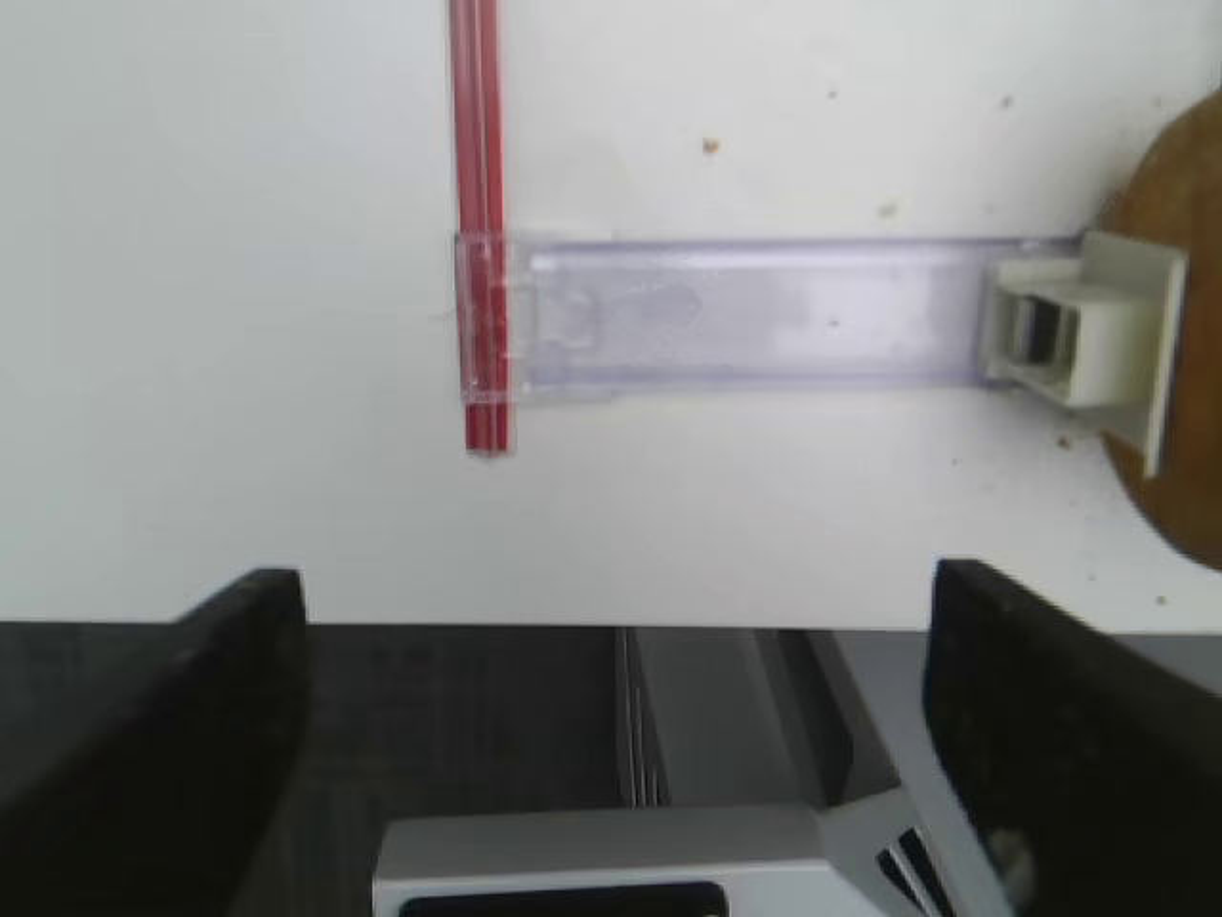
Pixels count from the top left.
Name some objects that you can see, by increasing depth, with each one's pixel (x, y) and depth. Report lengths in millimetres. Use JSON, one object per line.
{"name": "white plastic part", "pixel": [1095, 335], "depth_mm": 176}
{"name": "red stick", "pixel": [474, 48], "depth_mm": 203}
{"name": "clear plastic case", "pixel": [541, 318], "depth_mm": 221}

